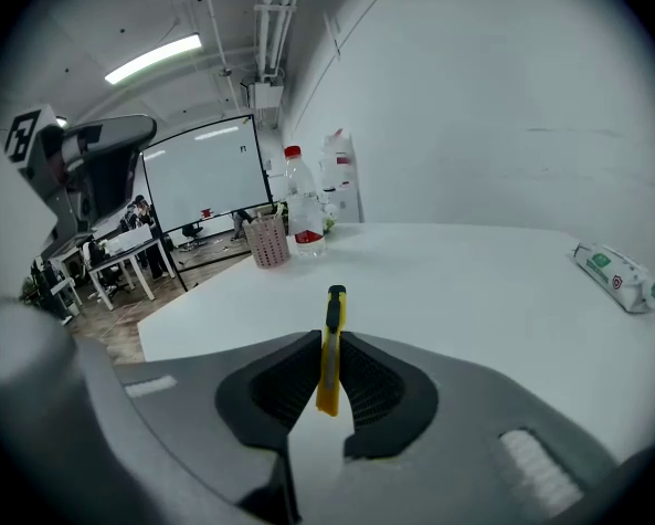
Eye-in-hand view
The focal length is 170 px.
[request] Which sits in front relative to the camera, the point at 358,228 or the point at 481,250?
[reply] point at 481,250
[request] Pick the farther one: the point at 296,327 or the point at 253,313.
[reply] point at 253,313
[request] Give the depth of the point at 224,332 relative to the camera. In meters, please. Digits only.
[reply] 0.190
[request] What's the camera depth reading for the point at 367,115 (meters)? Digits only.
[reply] 0.893
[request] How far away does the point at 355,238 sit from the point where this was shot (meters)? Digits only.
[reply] 0.418
